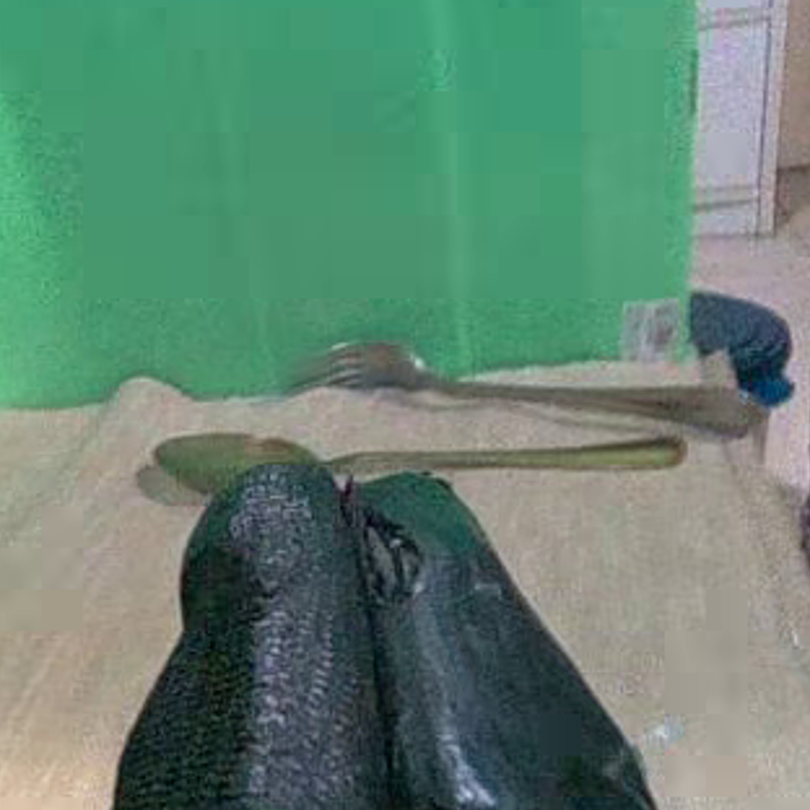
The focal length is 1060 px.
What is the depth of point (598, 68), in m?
0.360
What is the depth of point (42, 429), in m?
0.458
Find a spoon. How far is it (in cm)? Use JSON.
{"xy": [206, 460], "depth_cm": 39.4}
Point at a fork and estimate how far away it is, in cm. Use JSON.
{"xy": [362, 364], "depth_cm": 43.3}
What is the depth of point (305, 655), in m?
0.067
